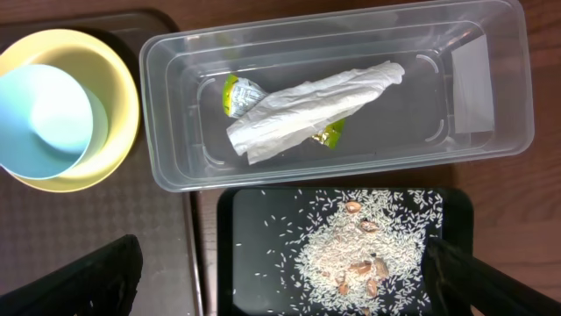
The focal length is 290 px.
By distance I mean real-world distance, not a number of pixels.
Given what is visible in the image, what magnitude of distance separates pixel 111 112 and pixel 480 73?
0.404m

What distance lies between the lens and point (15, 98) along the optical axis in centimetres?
31.5

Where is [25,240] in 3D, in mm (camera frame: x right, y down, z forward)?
(-311, 103, 348)

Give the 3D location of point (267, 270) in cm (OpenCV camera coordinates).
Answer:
(-1.2, 13.7, 34.1)

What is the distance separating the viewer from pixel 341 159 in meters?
0.334

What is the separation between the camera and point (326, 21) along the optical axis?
247mm

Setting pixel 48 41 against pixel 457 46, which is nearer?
pixel 457 46

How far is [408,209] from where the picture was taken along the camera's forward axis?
0.334 metres

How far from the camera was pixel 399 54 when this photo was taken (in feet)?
1.086

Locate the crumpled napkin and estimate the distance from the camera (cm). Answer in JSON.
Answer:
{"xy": [306, 100], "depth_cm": 29.8}

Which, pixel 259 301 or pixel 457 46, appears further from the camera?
pixel 259 301

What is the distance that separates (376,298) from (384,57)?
28.5 centimetres

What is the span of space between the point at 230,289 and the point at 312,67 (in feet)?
0.926

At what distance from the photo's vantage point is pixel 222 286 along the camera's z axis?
13.27 inches

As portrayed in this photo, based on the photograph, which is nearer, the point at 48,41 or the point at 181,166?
the point at 181,166

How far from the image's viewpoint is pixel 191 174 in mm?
286

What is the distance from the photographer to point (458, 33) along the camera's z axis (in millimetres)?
286

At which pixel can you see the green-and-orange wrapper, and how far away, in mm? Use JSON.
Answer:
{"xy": [238, 90], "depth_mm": 310}

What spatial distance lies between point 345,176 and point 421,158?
0.320ft
